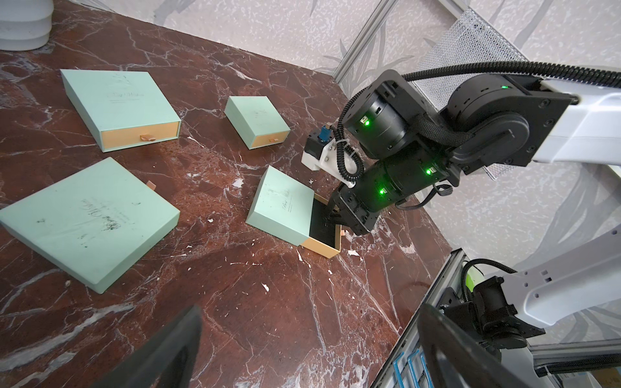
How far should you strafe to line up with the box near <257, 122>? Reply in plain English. Centering the tool tip on the box near <257, 122> calls for a sideways translation of 9.5 cm left.
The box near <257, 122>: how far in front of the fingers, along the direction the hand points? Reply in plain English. Ignoring sideways offset, the box near <257, 122> is ahead of the fingertips along the tool axis by 35.3 cm.
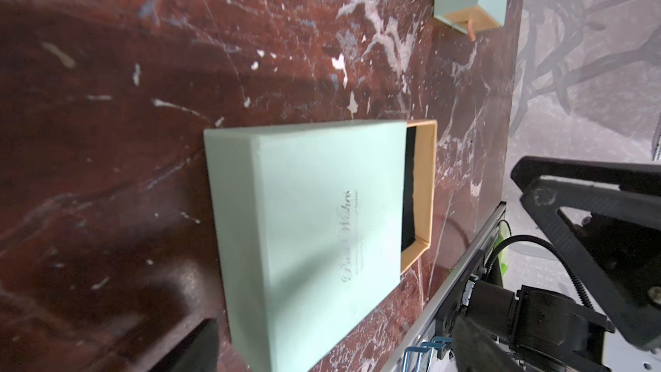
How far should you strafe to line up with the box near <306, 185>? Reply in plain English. Centering the tool tip on the box near <306, 185> calls for a sideways translation of 1.0 cm left.
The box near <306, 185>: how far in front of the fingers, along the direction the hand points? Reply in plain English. Ignoring sideways offset, the box near <306, 185> is ahead of the fingertips along the tool axis by 1.9 cm.
